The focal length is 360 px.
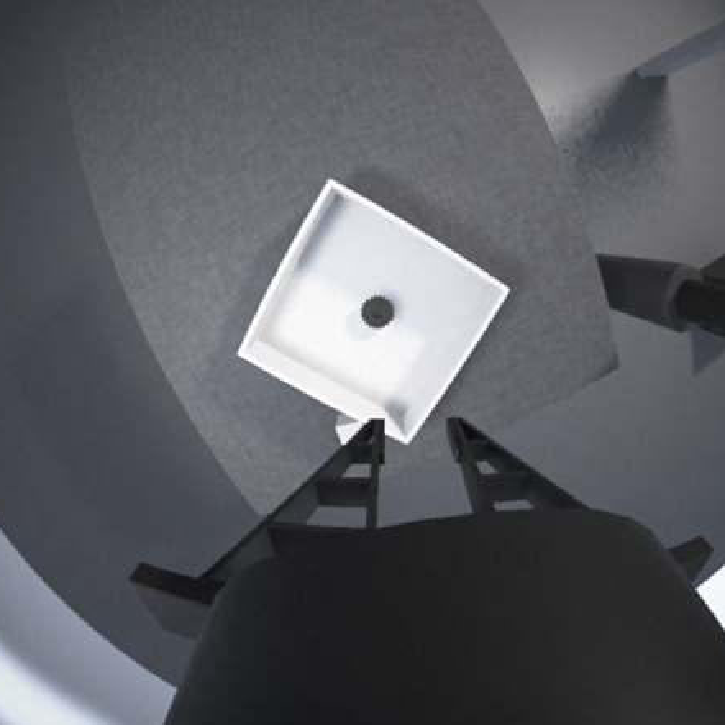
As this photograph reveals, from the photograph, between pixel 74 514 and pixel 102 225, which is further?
pixel 74 514

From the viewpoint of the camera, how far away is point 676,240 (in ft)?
3.631

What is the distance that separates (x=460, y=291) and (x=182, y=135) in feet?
1.107

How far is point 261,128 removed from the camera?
29.0cm

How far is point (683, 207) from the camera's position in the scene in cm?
105.2

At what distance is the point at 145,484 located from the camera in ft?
5.211

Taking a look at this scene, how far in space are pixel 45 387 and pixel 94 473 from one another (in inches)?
21.75

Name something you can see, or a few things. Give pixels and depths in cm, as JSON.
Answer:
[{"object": "tray", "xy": [335, 332], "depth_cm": 35.3}, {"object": "gear", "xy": [371, 307], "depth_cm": 33.2}, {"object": "block", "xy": [346, 427], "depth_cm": 35.9}]

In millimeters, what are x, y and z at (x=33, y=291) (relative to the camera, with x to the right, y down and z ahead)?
(-1709, -306, 1266)

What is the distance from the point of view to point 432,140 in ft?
0.952

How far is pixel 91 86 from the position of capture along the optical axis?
0.260 meters

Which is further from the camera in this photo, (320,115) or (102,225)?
(102,225)

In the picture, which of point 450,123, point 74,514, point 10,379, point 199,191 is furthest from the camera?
point 74,514

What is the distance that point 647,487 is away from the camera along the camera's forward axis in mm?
1559

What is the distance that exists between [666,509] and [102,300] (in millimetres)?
3434

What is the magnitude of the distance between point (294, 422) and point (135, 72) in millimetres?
463

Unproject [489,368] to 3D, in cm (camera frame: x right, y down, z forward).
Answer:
(13.5, 0.8, 36.4)

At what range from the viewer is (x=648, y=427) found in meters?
1.419
